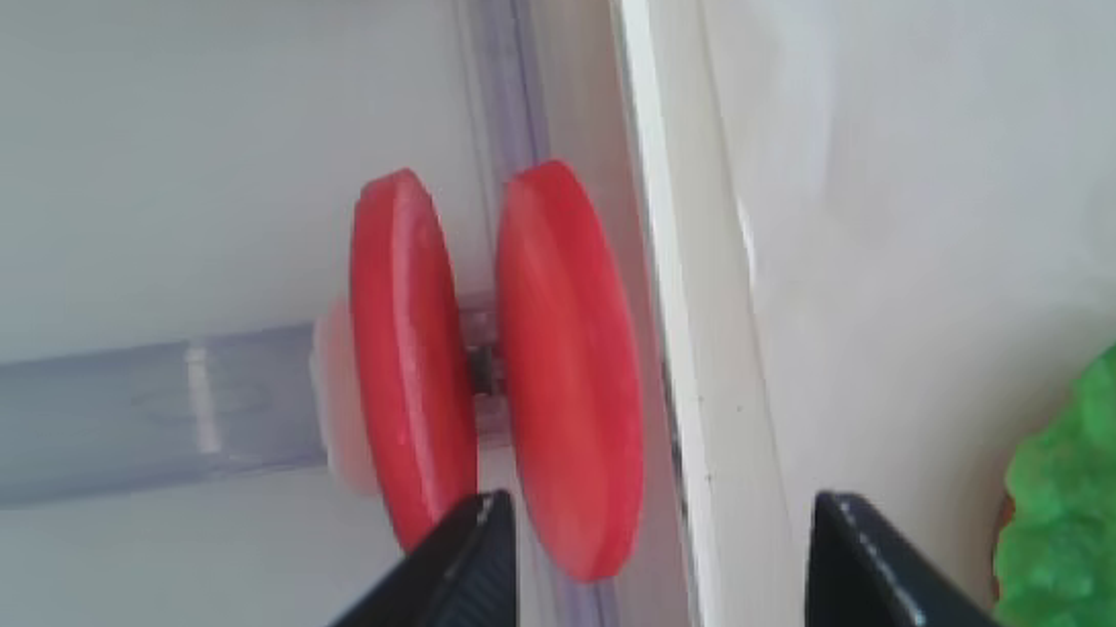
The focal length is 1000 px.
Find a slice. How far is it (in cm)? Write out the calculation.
Position in the image: (562, 306)
Edges: (545, 165), (597, 578)
Apparent size = √((597 - 545)² + (578 - 165)²) = 416 px
Actual size ≈ 7.7 cm
Depth = focal length · actual size / apparent size = 1000 · 7.7 / 416 = 18.5 cm
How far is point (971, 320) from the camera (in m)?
0.255
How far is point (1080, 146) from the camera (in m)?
0.255
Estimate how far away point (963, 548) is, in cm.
25.6
